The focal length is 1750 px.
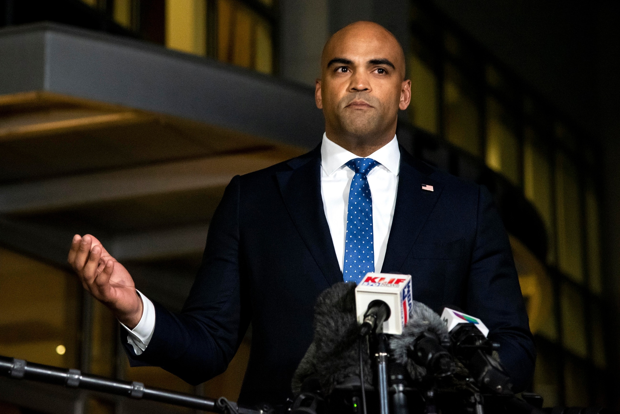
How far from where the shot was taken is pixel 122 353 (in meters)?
21.0

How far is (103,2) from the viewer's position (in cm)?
1709

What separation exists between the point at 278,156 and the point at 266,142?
2.90 feet

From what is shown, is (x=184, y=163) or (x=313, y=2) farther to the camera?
(x=313, y=2)

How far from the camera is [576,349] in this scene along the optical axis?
39.1m

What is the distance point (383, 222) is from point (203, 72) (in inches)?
352

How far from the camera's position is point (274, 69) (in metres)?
21.3

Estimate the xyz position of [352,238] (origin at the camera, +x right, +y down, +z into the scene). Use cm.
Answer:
(12, 9, 506)

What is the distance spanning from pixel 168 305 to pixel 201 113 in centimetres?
876

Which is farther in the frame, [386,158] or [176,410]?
[176,410]

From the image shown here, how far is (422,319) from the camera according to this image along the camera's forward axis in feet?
12.3

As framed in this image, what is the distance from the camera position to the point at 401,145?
5738 millimetres

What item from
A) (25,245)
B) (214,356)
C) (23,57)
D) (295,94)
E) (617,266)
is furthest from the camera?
(617,266)

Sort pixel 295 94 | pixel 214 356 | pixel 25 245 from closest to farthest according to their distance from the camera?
1. pixel 214 356
2. pixel 295 94
3. pixel 25 245

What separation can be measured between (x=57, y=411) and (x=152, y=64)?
18.8 feet

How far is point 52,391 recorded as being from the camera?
59.7 ft

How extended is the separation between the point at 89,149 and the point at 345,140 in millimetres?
10541

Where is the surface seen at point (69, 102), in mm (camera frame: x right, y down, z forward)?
(-1819, -791, 13258)

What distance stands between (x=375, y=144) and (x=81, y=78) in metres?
7.78

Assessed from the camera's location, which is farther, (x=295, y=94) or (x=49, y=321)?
(x=49, y=321)

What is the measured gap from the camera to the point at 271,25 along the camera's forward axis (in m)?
21.3

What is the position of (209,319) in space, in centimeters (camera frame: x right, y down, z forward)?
(-29, 33, 511)

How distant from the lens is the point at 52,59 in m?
12.8
